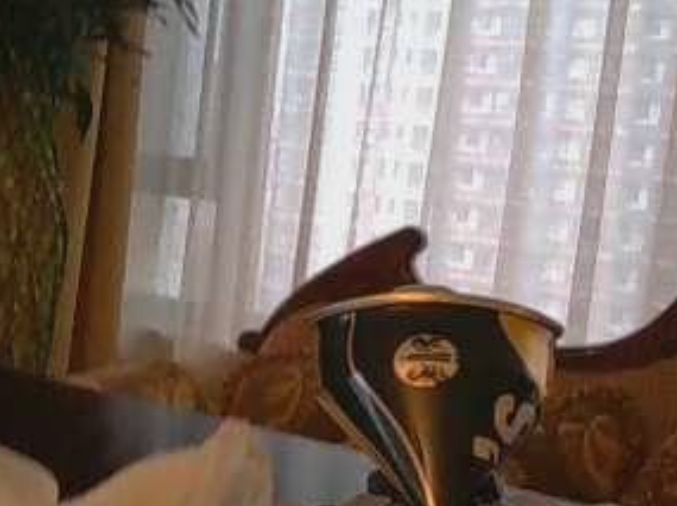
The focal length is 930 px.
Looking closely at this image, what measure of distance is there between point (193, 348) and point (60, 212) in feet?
2.22

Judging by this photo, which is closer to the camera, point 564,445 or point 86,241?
point 564,445

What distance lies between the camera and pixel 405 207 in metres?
2.37

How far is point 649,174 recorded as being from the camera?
82.93 inches

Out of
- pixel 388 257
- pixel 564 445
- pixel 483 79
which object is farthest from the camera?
pixel 483 79

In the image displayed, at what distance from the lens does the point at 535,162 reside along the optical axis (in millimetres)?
2223

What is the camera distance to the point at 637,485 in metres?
1.33

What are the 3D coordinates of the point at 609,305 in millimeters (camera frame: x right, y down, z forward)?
(635, 122, 2147)

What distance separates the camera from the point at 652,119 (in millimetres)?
2105

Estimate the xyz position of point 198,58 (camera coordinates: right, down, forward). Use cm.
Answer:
(-39.4, -55.2, 266.8)

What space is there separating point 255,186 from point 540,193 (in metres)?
0.80

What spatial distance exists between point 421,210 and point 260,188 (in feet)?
1.59

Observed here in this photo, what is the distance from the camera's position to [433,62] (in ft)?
7.67

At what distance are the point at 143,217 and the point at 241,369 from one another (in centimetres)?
119.5

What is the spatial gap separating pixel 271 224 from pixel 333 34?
0.53m

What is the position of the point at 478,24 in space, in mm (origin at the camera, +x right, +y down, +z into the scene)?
(347, -562, 2288)

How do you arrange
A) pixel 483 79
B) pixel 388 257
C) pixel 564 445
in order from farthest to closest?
pixel 483 79
pixel 388 257
pixel 564 445

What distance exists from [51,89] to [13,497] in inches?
74.48

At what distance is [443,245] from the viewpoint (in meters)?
2.31

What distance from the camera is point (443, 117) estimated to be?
91.67 inches

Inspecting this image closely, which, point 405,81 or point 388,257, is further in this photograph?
point 405,81

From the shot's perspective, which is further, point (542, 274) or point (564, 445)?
point (542, 274)

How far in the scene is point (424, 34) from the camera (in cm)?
234.9
